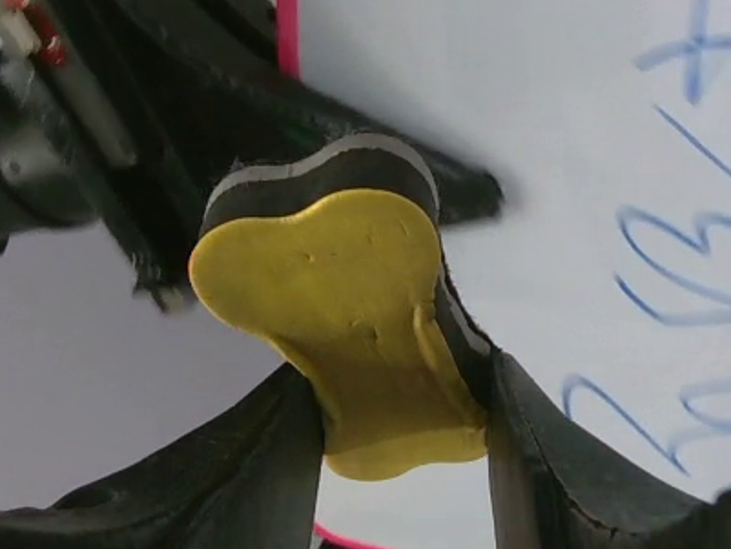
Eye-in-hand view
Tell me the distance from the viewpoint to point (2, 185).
8.7 inches
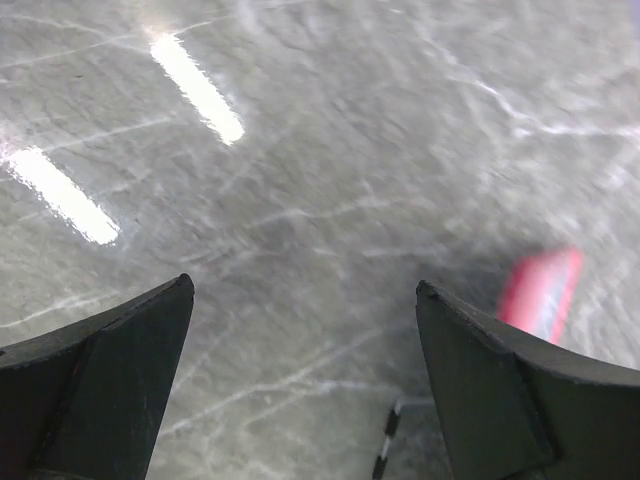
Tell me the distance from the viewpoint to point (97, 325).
3.8 inches
